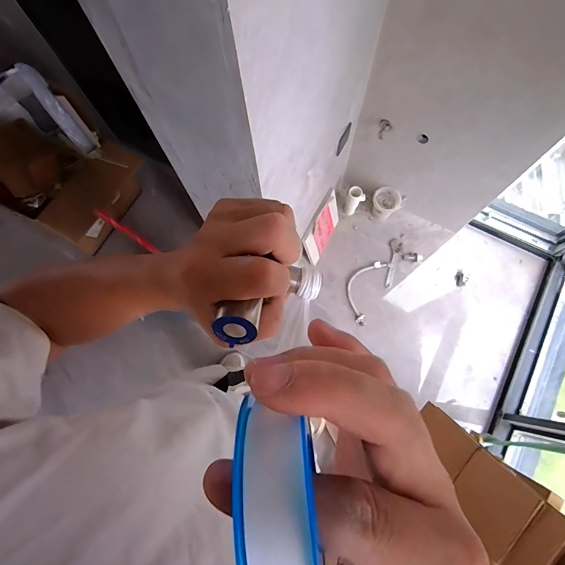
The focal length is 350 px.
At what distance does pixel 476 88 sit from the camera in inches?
41.04

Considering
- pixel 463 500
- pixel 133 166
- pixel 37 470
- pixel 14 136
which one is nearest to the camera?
pixel 37 470

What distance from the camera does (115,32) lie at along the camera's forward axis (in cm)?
49.2

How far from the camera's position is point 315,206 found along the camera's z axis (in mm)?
1388

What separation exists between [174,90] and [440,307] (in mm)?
1519

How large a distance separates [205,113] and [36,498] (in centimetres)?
51.9

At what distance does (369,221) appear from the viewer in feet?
5.340

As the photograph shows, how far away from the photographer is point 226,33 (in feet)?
1.258

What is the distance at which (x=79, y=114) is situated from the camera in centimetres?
125.8

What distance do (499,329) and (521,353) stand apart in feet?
0.411

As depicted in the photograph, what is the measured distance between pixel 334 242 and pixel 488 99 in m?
0.833

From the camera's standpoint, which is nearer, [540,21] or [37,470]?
[37,470]

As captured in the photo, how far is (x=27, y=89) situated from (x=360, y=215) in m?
1.348

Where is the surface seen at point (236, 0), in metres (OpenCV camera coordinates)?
(-0.046, -0.289, 0.356)

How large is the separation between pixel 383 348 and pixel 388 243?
19.05 inches

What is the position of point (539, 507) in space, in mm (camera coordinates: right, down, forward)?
(598, 520, 802)

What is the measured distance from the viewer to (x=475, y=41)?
954 mm

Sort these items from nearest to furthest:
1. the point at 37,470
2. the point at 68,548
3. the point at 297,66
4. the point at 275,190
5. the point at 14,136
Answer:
the point at 68,548, the point at 37,470, the point at 297,66, the point at 275,190, the point at 14,136

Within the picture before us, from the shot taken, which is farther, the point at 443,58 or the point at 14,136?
the point at 14,136

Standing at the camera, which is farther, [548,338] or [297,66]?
[548,338]

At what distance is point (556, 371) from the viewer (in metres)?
1.368

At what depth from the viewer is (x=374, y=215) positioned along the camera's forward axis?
5.321 ft

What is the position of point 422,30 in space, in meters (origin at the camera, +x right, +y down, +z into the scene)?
(0.402, -0.725, 0.986)
